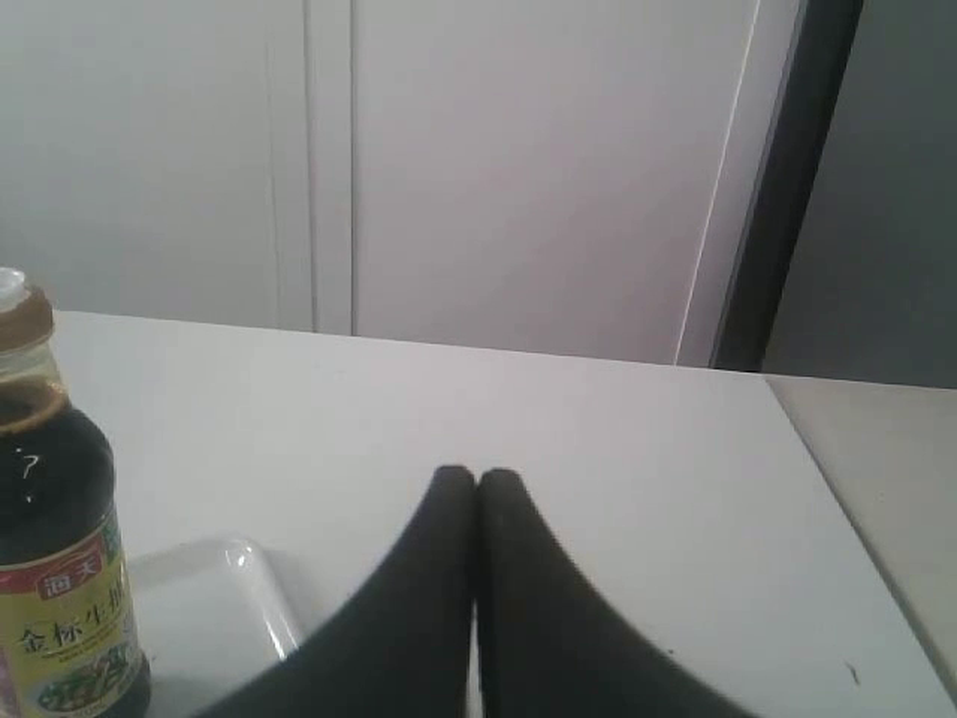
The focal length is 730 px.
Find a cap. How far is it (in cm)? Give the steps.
Position in the image: (24, 305)
Endpoints: (26, 278), (26, 346)
Apparent size = 346 - 278 = 68 px
Real size ≈ 2.6 cm
Depth = focal length * real size / apparent size = 730 * 2.6 / 68 = 27.9 cm
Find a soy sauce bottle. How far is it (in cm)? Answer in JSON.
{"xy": [71, 657], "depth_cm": 31.1}
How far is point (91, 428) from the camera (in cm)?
30.9
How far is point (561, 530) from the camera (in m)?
0.516
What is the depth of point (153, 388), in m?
0.643
